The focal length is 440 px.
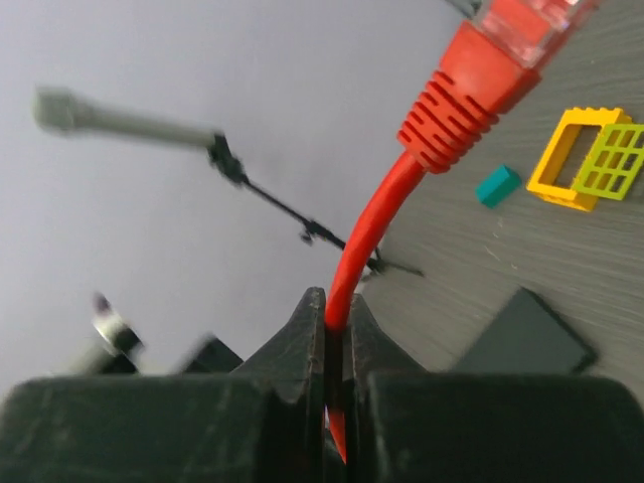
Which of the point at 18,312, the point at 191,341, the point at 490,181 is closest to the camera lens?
the point at 490,181

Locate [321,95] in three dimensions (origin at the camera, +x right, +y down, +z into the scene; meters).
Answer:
(0.000, -0.247, 0.740)

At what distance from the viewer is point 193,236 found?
0.71m

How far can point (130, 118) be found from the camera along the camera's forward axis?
1.754ft

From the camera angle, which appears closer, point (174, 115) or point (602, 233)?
point (602, 233)

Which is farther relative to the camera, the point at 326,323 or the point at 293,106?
the point at 293,106

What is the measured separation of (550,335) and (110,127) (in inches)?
20.66

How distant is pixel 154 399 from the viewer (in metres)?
0.03

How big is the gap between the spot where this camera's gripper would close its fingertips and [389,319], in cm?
51.0

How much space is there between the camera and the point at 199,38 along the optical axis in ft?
2.15

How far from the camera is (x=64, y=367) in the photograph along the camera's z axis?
68.0 centimetres

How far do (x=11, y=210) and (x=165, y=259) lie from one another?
210 millimetres

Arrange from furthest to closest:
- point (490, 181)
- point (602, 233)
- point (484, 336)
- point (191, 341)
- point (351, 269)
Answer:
point (191, 341), point (490, 181), point (484, 336), point (602, 233), point (351, 269)

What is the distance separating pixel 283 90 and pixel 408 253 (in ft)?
1.09

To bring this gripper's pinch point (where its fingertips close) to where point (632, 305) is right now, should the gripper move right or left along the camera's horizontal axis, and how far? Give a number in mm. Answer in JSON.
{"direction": "right", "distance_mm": 263}

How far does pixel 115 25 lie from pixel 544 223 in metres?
0.61

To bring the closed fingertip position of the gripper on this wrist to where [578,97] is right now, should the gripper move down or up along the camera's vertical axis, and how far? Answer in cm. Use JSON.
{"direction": "up", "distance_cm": 18.8}

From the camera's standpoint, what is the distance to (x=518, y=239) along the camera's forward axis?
0.49m

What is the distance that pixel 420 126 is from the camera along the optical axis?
76 millimetres

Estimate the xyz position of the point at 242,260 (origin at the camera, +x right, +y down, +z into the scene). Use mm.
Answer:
(-134, 32, 747)

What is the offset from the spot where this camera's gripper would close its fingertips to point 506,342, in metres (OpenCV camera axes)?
(0.180, 0.081, 0.275)

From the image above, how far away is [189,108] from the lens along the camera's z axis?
669 mm

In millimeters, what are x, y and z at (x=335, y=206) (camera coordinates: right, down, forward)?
(26, -63, 793)

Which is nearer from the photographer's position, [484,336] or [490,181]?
[484,336]

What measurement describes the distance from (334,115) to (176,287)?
0.39 meters

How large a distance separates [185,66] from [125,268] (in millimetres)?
317

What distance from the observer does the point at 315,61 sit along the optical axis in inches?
28.56
